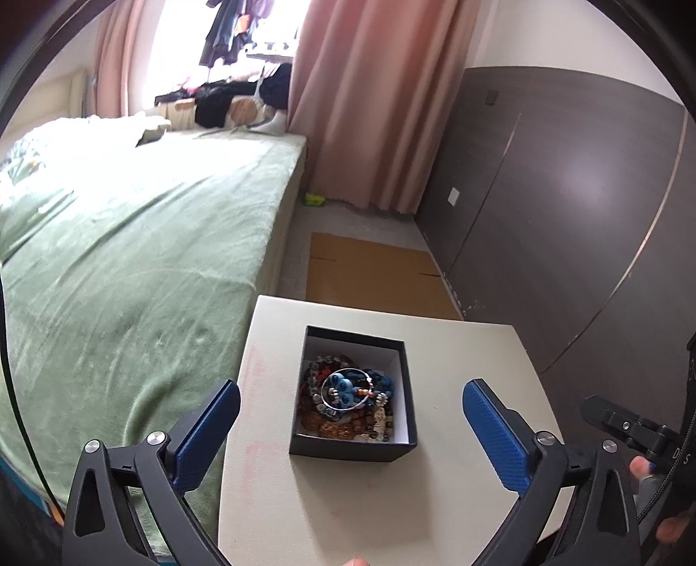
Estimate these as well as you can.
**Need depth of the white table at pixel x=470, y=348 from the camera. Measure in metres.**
about 0.373 meters

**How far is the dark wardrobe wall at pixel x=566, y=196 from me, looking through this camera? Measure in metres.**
about 0.592 meters

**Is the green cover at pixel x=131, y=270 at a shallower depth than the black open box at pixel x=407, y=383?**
no

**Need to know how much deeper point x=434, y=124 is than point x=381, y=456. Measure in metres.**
about 1.065 meters

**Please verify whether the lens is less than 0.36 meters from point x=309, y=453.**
yes

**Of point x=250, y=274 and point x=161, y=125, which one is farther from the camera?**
point x=161, y=125

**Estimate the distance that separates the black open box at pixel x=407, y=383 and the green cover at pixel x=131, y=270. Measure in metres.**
about 0.434 meters

